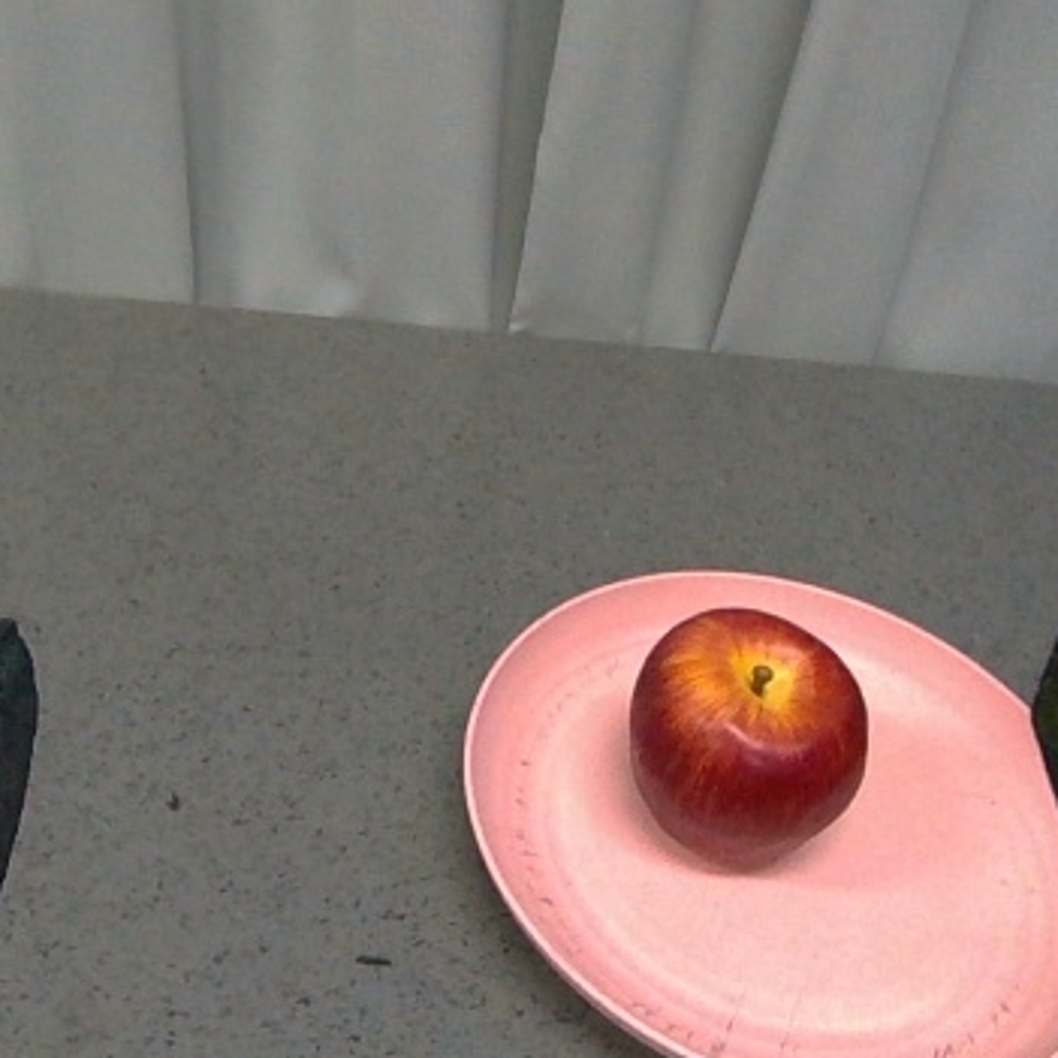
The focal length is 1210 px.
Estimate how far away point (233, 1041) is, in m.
0.363
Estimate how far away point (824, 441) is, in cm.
67.0
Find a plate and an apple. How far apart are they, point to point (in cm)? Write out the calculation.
Plate: at (908, 969), depth ≈ 38.9 cm
Apple: at (749, 712), depth ≈ 39.0 cm
Difference across the image ≈ 9.9 cm
Depth difference = 39.0 − 38.9 = 0.1 cm
Total distance = √(difference across the image² + depth difference²) = √(9.9² + 0.1²) = 9.9 cm
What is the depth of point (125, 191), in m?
0.727
